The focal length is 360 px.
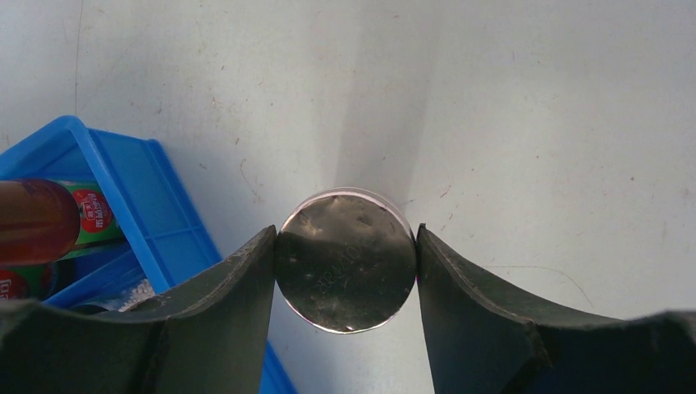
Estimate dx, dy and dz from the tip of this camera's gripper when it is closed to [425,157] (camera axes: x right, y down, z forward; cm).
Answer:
(6.1, -4.8, 13.1)

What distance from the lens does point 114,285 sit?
252 millimetres

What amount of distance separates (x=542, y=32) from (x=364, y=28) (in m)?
0.137

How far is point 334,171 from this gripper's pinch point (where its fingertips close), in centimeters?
14.3

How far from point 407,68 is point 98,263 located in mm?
309

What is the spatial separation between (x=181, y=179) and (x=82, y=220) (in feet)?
0.299

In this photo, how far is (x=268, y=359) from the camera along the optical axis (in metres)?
0.282

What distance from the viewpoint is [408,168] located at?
282mm

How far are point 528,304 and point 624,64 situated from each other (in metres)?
0.283

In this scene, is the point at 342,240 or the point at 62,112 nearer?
the point at 342,240

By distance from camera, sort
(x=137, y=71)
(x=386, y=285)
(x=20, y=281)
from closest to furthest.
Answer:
(x=386, y=285) < (x=20, y=281) < (x=137, y=71)

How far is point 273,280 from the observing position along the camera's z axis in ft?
0.432

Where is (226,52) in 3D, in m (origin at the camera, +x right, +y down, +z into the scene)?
(-0.104, -0.121, 0.294)

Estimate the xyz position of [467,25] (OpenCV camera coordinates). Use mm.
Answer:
(91, -134, 275)

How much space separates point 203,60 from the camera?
296mm

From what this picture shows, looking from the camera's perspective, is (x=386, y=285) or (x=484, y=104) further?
(x=484, y=104)

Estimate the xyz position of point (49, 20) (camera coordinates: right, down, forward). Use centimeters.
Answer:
(-26.5, -15.5, 30.9)

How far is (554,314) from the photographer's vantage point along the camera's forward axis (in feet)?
0.210

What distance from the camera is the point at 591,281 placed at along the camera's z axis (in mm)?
270

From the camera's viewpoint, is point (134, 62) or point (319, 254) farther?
point (134, 62)

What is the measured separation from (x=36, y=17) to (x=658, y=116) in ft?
1.707

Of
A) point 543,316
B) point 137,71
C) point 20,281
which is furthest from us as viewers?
point 137,71

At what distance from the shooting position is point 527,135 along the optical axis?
0.272 meters

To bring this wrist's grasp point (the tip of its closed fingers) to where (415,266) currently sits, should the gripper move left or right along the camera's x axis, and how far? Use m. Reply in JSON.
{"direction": "right", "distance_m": 0.026}

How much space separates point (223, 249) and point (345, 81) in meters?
0.171

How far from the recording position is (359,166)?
28.5cm

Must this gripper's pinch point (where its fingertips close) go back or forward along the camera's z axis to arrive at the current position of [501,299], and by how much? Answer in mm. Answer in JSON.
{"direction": "back", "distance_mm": 72}
